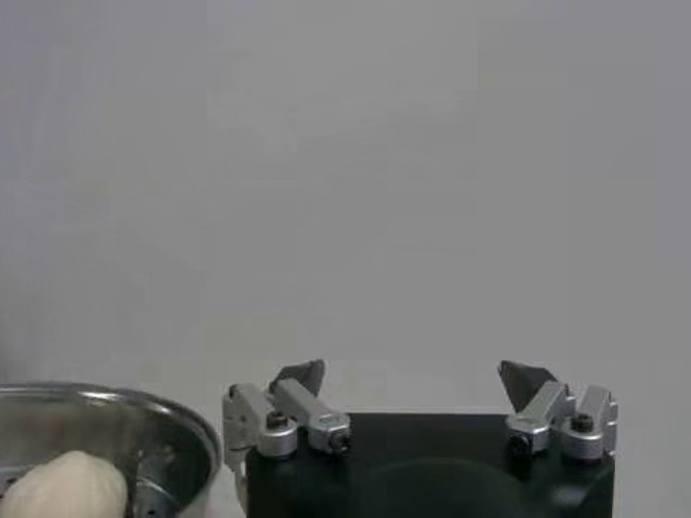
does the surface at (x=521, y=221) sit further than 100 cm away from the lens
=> no
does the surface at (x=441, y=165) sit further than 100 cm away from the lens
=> no
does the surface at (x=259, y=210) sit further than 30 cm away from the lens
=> yes
